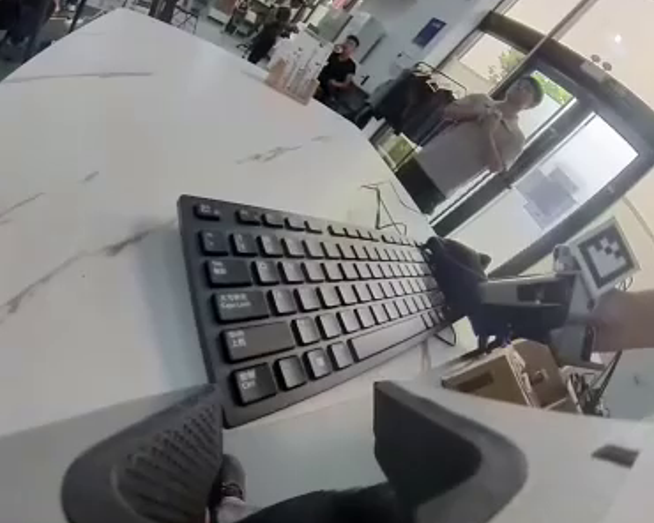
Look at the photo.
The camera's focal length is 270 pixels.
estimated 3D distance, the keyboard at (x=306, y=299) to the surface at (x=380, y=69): 4.2m
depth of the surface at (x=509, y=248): 2.4m
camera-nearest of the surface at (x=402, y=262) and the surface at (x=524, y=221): The surface at (x=402, y=262)
